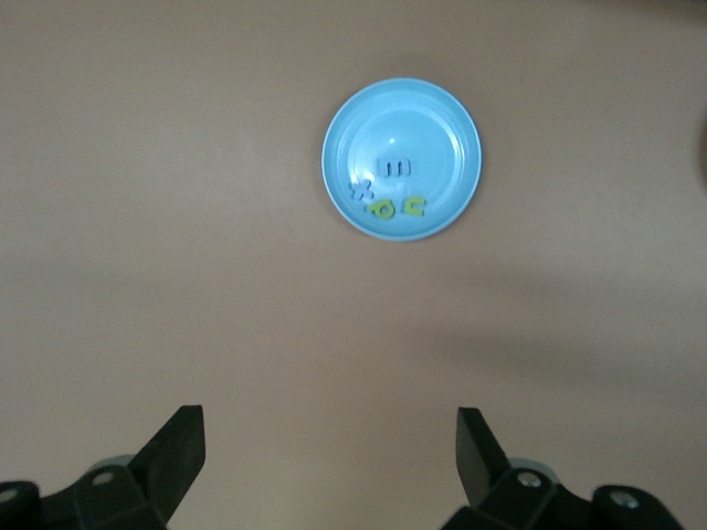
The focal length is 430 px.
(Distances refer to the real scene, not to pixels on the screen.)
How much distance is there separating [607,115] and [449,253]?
26.2cm

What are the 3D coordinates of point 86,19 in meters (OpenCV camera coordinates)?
(-0.364, -0.337, 0.572)

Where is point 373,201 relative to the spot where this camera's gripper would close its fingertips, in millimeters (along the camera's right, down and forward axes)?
(33, -152, 400)

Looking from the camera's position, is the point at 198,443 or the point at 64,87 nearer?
the point at 198,443

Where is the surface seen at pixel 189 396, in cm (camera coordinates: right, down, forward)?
(-24.4, 18.5, 62.0)

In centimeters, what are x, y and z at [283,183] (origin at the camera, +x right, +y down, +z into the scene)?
(-9.9, -11.6, 57.6)

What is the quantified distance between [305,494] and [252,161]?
481 millimetres

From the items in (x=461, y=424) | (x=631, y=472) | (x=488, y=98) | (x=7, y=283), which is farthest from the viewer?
(x=7, y=283)

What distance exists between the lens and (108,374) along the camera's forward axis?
2.053 feet

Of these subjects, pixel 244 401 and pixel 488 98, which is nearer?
pixel 488 98

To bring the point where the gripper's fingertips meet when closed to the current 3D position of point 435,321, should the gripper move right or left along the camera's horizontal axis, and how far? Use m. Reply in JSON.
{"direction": "right", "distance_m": 0.117}

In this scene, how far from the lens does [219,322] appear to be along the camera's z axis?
60.4 cm

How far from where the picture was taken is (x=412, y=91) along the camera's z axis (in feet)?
1.750

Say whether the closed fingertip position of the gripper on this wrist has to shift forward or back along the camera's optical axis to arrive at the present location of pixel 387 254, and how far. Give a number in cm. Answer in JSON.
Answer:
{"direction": "forward", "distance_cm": 41.2}

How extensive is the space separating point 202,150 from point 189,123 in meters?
0.041

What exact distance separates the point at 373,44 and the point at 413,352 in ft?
1.343

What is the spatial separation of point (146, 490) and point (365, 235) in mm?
479

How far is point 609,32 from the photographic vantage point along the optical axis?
1.722 ft

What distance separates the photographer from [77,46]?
1.891 ft

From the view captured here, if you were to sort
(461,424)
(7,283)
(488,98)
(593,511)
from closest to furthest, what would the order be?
(593,511) < (461,424) < (488,98) < (7,283)

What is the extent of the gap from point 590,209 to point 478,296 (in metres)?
0.181

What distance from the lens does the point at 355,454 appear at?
2.002 feet

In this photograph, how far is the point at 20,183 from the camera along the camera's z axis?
1.982ft

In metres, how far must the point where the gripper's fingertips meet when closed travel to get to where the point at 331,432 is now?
0.477

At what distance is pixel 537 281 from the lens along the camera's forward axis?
0.565m

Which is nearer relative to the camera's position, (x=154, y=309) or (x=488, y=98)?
(x=488, y=98)

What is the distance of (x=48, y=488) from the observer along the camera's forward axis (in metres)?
0.654
